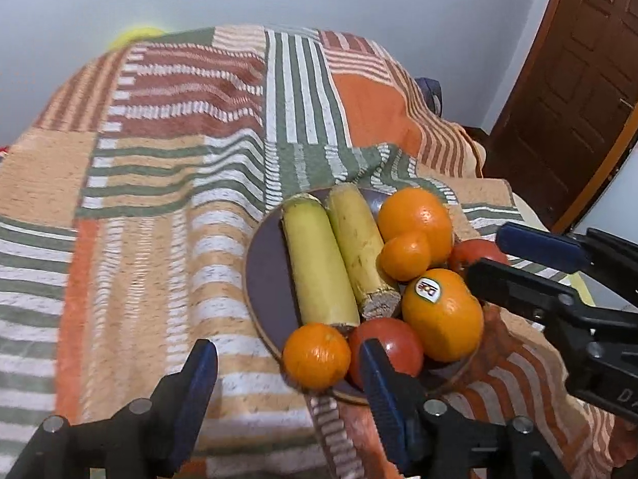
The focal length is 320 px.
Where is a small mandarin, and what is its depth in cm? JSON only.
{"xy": [405, 256], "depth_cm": 18.5}
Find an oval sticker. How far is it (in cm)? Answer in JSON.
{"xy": [429, 290], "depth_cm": 17.8}
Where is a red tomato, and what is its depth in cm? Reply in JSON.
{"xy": [396, 350], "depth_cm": 16.6}
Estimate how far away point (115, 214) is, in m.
0.249
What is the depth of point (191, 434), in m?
0.079
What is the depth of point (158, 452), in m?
0.062
